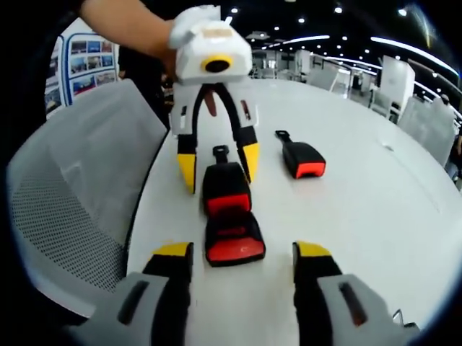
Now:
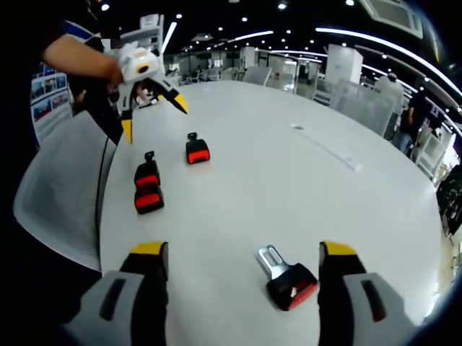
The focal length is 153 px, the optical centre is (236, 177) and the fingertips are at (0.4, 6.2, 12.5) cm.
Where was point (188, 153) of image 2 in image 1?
[295, 161]
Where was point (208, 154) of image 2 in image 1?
[323, 168]
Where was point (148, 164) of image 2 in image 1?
[226, 168]
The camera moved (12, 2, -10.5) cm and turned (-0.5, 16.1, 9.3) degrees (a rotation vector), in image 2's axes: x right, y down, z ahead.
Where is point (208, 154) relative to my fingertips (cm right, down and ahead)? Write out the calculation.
In image 1: (323, 168)
Lens distortion: too large to triangulate
Depth by eye ≈ 31.8 cm
Right of the camera = (x - centre x) * depth / focal length = (208 - 236) * 31.8 / 153 = -5.8 cm
Down from the camera = (y - centre y) * depth / focal length = (154 - 177) * 31.8 / 153 = -4.8 cm
From the fingertips = (right, down, depth) - fingertips = (-5.8, -4.8, 31.8) - (0.4, 6.2, 12.5) = (-6.2, -11.0, 19.3) cm
Between the fingers? no
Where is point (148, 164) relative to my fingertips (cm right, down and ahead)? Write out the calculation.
In image 1: (226, 168)
Lens distortion: too large to triangulate
Depth by eye ≈ 27.5 cm
Right of the camera ≈ -18.2 cm
Down from the camera ≈ -2.5 cm
From the fingertips = (right, down, depth) - fingertips = (-18.2, -2.5, 27.5) - (0.4, 6.2, 12.5) = (-18.6, -8.7, 15.0) cm
Between the fingers? no
